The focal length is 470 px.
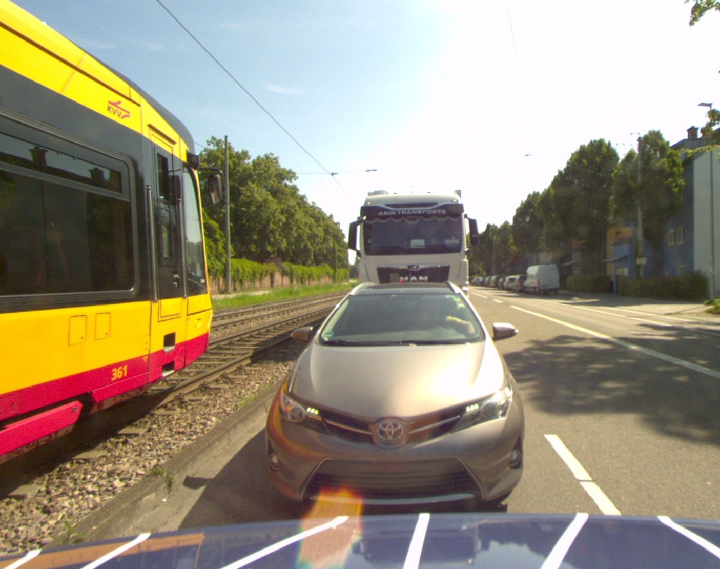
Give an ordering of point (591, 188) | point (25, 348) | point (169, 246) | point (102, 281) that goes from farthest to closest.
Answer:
point (591, 188) > point (169, 246) > point (102, 281) > point (25, 348)

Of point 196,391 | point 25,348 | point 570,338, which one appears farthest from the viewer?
point 570,338

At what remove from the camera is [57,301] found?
12.6 feet

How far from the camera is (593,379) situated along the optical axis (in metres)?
6.63

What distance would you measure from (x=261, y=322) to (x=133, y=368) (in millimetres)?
13270

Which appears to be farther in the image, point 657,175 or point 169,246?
point 657,175

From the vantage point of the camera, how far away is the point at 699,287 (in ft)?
89.7

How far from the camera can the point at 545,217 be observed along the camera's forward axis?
4946 cm

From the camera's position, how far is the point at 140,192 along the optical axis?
17.6 ft

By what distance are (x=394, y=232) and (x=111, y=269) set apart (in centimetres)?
852

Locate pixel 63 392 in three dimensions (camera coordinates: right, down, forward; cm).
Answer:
(-214, 80, 382)

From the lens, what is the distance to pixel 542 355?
8.84 metres

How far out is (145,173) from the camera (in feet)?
19.5

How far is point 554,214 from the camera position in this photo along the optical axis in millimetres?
42251

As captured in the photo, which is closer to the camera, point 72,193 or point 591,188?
point 72,193

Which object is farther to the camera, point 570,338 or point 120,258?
point 570,338

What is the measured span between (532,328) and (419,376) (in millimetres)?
11066

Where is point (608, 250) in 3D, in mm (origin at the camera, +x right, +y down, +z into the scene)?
(24752, -3306, 42925)

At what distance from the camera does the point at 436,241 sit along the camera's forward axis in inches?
427

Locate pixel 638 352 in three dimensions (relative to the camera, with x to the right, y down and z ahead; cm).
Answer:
(560, 136, 861)

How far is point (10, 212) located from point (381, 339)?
3157 mm

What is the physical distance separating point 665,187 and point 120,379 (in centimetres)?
3136

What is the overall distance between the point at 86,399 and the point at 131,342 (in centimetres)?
80
